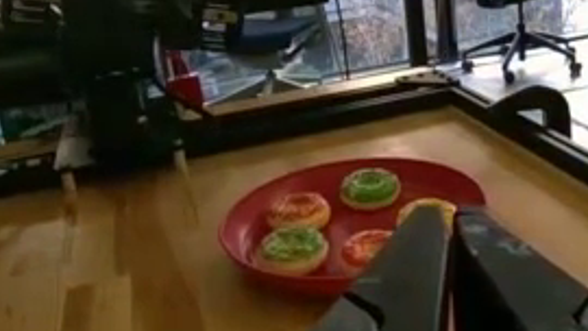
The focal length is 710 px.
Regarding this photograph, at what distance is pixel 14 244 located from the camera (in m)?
0.616

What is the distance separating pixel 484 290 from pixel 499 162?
22.66 inches

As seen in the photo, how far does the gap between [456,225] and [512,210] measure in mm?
469

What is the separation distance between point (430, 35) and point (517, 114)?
2.648 metres

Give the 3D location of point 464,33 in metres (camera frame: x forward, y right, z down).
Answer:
(3.497, 0.879, -0.673)

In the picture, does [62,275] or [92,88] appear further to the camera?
[92,88]

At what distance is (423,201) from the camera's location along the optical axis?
560 millimetres

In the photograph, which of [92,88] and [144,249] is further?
[92,88]

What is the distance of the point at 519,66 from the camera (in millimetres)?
3463

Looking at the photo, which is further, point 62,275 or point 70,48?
point 70,48

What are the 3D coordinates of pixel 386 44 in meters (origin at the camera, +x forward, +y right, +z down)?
(3.222, 0.436, -0.562)

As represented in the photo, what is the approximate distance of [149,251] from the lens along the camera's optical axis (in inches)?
22.48

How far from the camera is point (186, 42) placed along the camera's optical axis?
566mm

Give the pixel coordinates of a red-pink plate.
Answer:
(356, 225)

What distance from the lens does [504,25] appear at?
3510mm

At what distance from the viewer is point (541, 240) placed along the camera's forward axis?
1.613 feet

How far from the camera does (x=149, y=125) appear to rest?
2.391 feet

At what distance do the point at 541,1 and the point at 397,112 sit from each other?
3.039 m
